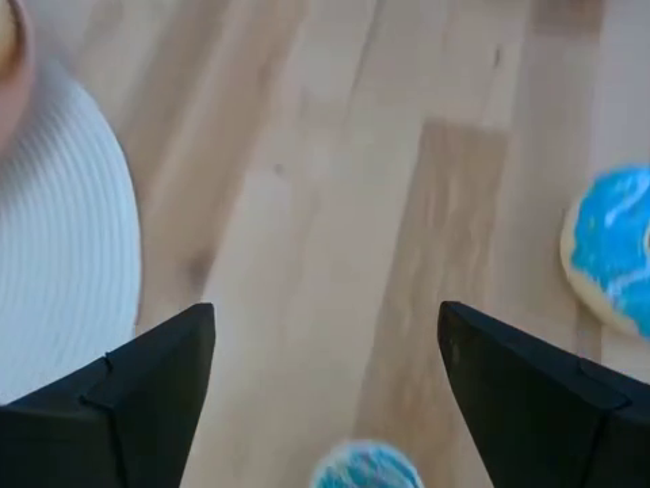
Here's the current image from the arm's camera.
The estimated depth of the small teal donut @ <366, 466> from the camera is 7.3 inches.
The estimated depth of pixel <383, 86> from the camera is 10.1 inches.
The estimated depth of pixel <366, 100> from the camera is 10.0 inches.
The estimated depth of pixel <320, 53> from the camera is 10.4 inches.
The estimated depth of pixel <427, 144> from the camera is 9.7 inches.
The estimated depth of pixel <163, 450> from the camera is 2.9 inches.
